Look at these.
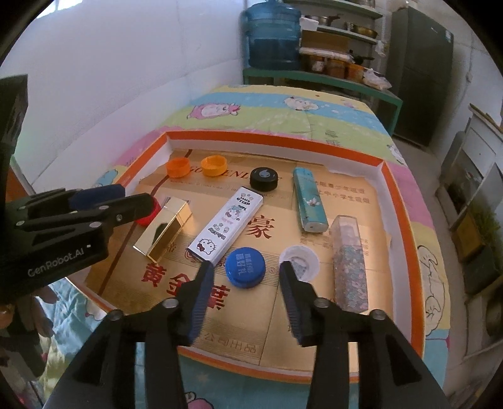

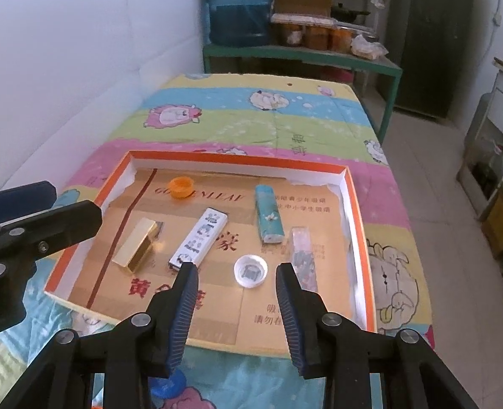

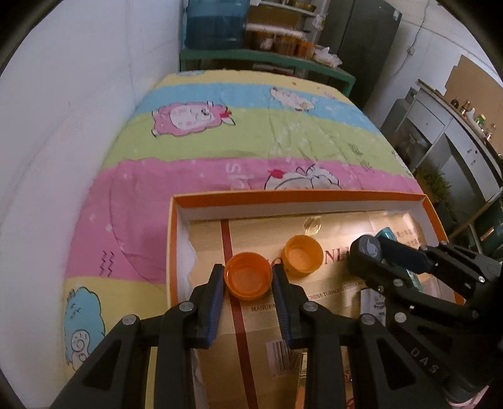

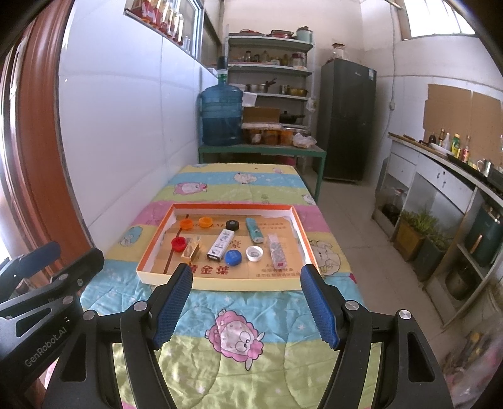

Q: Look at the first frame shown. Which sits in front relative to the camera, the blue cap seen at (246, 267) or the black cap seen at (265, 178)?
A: The blue cap.
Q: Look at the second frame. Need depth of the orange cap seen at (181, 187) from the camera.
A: 12.6in.
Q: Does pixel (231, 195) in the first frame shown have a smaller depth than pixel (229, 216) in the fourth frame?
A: Yes.
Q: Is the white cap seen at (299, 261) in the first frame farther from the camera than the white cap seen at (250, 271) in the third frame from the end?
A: No.
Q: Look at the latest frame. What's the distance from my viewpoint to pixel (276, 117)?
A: 46.4in.
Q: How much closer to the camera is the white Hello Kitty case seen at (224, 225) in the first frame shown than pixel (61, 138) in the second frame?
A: 6.5in.
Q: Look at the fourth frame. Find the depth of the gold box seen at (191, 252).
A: 13.9in.
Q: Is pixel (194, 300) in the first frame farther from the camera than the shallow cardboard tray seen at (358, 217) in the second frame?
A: No.
